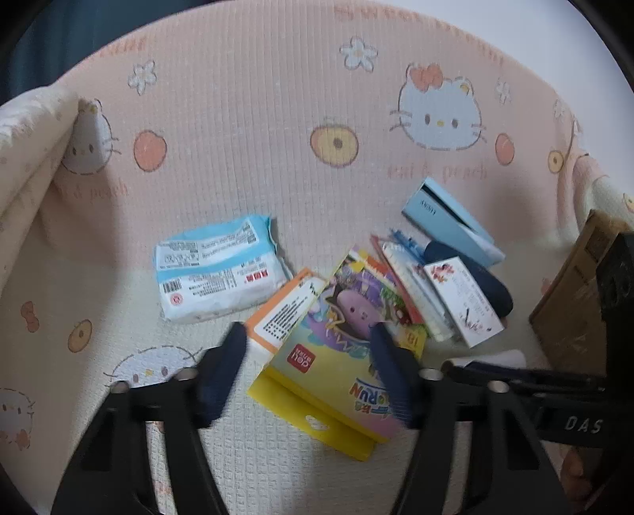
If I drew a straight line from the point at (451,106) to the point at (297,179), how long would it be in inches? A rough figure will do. approx 11 in
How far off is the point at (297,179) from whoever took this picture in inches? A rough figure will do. I'd say 12 in.
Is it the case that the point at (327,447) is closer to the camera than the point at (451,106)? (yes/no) yes
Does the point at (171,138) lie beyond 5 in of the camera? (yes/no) yes
